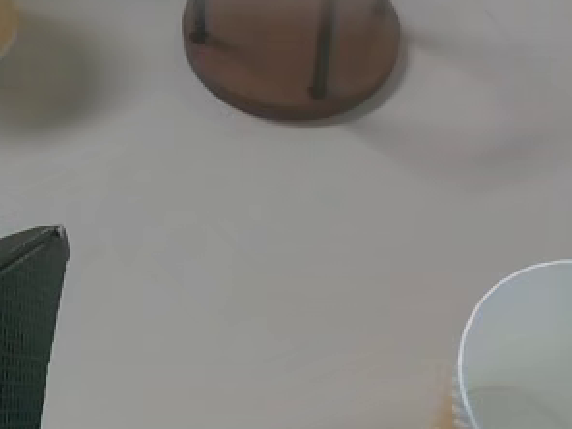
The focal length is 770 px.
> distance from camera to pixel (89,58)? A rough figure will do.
About 35 centimeters
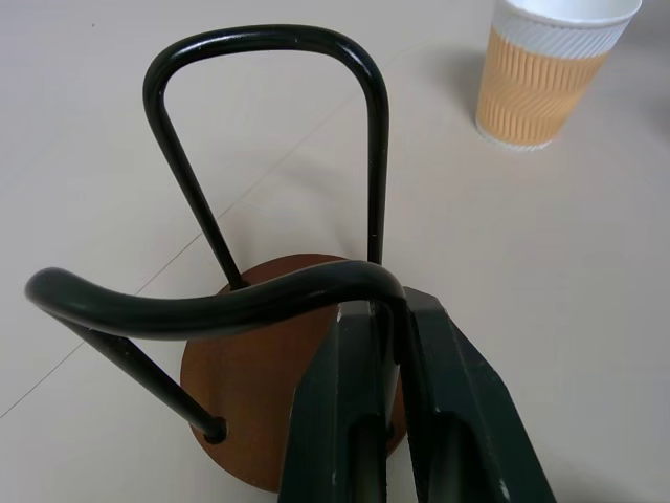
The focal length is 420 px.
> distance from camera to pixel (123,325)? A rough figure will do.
About 6 centimeters
